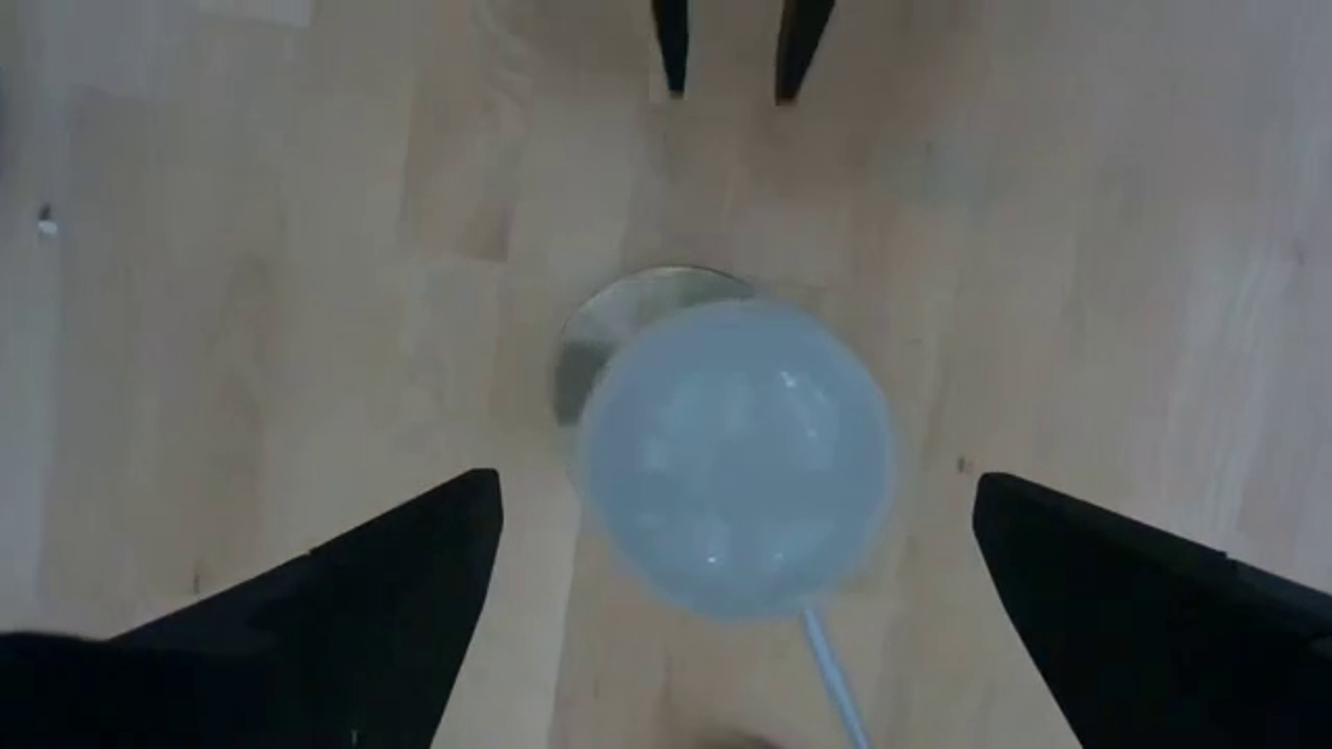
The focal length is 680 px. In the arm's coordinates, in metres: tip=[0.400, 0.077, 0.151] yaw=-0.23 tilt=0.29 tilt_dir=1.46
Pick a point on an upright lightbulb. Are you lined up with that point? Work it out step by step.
Upright lightbulb: at (733, 458)
Spot straight below the gripper: (730, 476)
Gap right in the image ≈ 0.000 m
Gap up in the image ≈ 0.003 m
Image right, in the arm's axes = (cos(yaw), sin(yaw)) = (cos(-0.23), sin(-0.23)) = (0.974, -0.228)
Image up, in the arm's axes = (-sin(yaw), cos(yaw)) = (0.228, 0.974)
Move = gap right × image right + gap up × image up = 0.000 × (0.974, -0.228) + 0.003 × (0.228, 0.974) = (0.001, 0.003) m
Goal = tip + move = (0.400, 0.077) + (0.001, 0.003) = (0.401, 0.080) m
Distance to move = √(0.001² + 0.003²) = 0.003 m
Lined up (within 0.02 m)? 0.003 < 0.02, so yes
